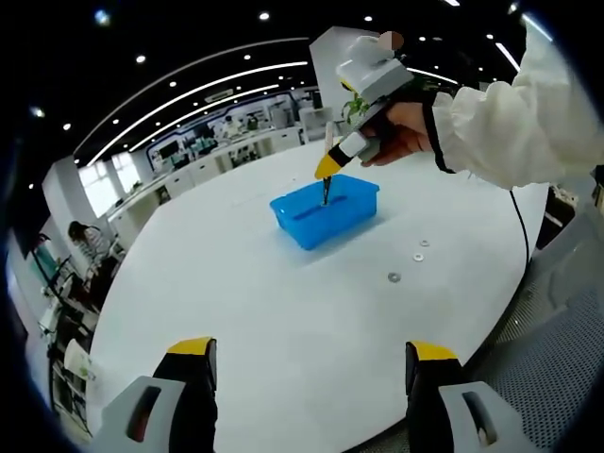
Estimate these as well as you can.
| nearer to lens (pixel (256, 113) / pixel (364, 195)) | Pixel (364, 195) |
| pixel (465, 243) depth from viewpoint | 243 millimeters |
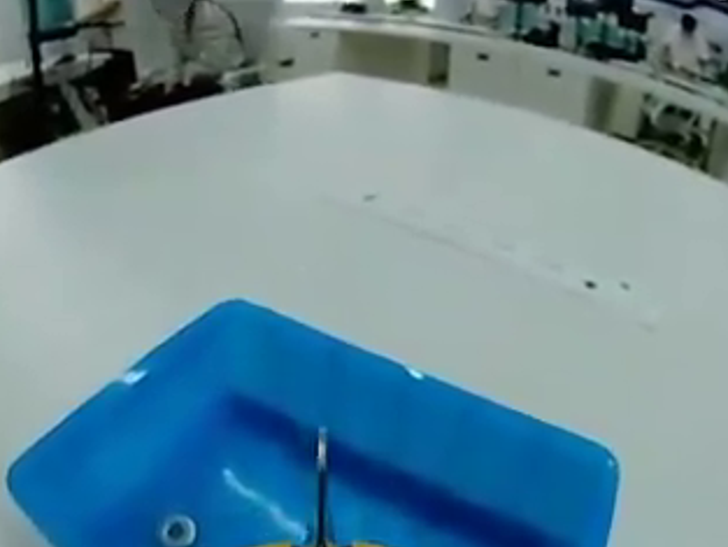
| nearer to lens (pixel (187, 478) / pixel (554, 124)) | Pixel (187, 478) |
| pixel (345, 527) depth from viewpoint | 167 millimeters |
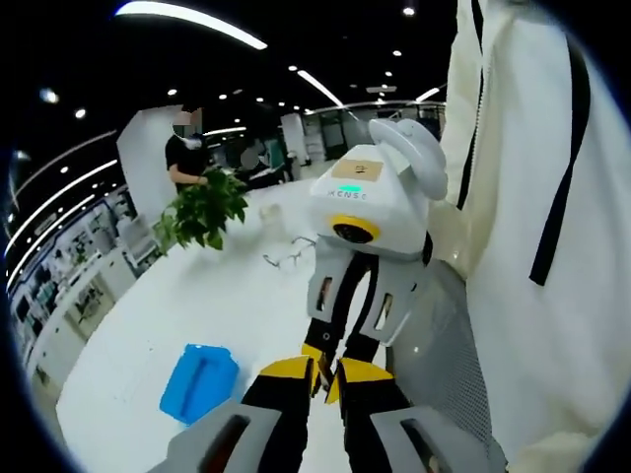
| nearer to lens (pixel (416, 344) / pixel (171, 323)) | Pixel (416, 344) |
| pixel (295, 339) depth from viewpoint | 386 millimeters |
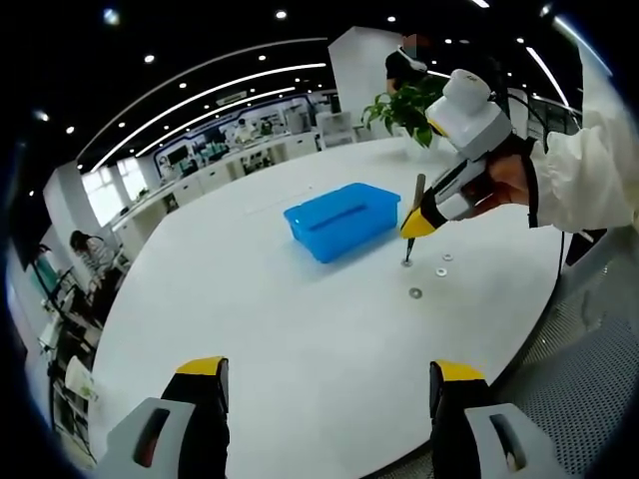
| nearer to lens (pixel (277, 124) / pixel (191, 269)) | Pixel (191, 269) |
| pixel (266, 345) depth from viewpoint | 214 millimeters |
